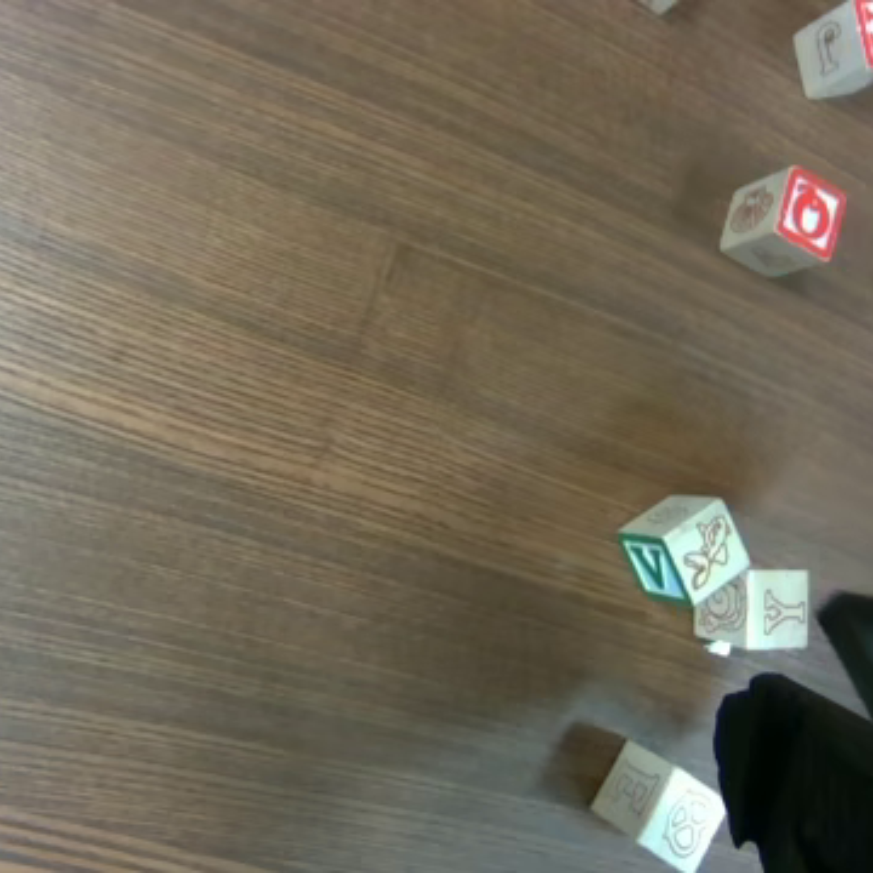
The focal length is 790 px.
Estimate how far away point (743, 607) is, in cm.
29.3
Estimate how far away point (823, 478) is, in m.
0.343
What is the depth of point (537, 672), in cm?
29.6
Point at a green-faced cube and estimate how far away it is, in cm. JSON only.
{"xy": [682, 544], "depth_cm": 28.3}
